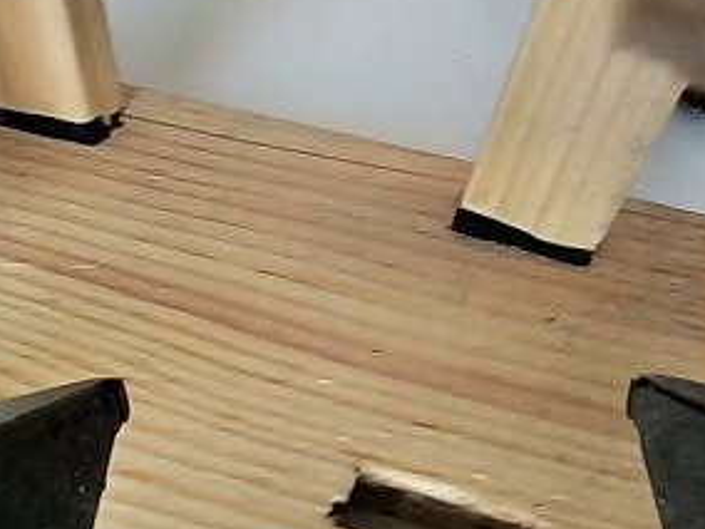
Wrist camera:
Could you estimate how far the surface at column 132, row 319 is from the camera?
0.162 m

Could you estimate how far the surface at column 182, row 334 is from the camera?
0.159 m

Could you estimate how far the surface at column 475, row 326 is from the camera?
0.166 m

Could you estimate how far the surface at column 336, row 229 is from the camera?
0.187 m

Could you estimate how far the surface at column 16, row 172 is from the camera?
0.197 m

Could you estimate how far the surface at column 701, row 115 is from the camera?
0.277 m

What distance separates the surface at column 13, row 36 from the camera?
0.196 m

